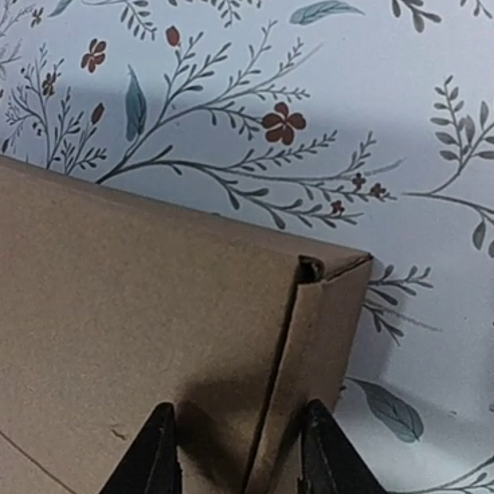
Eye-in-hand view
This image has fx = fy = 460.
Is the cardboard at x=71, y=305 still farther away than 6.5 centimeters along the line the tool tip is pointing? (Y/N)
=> N
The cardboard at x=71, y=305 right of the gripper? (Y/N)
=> N
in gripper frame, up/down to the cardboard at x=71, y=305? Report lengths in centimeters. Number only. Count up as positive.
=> 1.1
